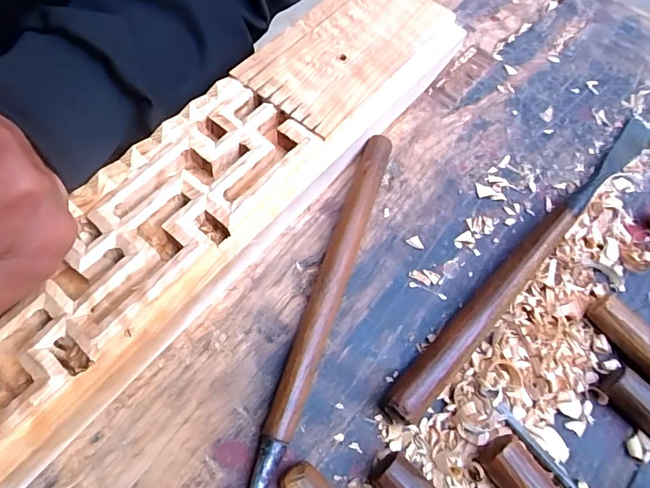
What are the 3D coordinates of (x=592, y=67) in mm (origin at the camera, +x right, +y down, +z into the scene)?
(193, -127, 331)

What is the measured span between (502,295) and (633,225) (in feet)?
0.366

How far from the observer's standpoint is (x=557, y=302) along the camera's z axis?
239 millimetres

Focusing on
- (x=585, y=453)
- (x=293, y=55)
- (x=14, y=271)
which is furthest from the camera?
(x=293, y=55)

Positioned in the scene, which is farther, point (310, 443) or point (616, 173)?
point (616, 173)

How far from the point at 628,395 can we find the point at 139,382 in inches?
9.01

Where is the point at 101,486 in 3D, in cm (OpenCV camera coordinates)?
(-9.5, 10.3, 18.7)

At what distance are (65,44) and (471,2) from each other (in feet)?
0.946

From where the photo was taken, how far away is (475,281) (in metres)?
0.245

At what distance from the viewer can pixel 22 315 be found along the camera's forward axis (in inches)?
7.31

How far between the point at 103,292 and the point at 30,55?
5.03 inches

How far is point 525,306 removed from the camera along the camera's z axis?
240 millimetres

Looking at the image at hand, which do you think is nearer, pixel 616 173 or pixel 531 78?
pixel 616 173

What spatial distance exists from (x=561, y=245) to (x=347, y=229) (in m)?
0.122

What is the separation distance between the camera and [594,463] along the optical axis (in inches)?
8.33

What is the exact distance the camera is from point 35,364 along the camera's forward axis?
0.177 m

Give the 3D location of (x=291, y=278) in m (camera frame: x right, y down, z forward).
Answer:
(-0.018, 0.018, 0.236)

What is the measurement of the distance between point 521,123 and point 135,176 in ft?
0.795

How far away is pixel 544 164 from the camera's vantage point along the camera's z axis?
0.937ft

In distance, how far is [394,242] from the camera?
25.1 centimetres

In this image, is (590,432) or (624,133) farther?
(624,133)

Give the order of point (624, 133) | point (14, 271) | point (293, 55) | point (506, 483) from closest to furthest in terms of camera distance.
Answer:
point (14, 271) < point (506, 483) < point (293, 55) < point (624, 133)

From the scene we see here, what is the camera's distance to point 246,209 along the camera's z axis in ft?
0.720
